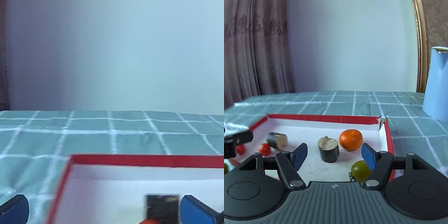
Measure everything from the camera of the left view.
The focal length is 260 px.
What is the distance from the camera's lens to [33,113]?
601mm

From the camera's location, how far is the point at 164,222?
0.21 metres

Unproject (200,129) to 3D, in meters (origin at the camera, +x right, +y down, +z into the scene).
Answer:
(0.194, 0.035, 0.538)

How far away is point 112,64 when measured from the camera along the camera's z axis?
3.787 feet

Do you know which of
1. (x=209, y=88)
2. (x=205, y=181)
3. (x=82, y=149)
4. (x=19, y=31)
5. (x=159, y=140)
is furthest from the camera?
(x=19, y=31)

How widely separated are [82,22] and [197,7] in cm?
52.0

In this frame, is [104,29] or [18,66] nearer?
[104,29]

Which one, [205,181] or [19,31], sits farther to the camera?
[19,31]

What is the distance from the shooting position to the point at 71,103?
1.24 metres

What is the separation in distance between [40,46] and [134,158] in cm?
102.9

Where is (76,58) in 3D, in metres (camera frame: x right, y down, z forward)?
(-0.164, -0.253, 1.177)

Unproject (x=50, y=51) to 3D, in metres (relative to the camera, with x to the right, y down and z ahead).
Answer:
(-0.294, -0.294, 1.192)

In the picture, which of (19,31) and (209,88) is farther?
(19,31)

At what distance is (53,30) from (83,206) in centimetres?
106.0

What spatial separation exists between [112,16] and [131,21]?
0.09 metres

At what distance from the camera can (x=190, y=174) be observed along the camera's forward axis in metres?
0.32

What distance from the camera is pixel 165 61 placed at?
110.2 cm

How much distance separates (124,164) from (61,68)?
96.6 cm

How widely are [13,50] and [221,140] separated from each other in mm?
1107

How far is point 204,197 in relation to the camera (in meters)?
0.28

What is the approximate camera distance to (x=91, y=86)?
3.930ft

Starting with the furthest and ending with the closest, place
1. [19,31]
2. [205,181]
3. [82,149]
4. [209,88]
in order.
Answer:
1. [19,31]
2. [209,88]
3. [82,149]
4. [205,181]

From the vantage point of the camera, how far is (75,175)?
30.7cm
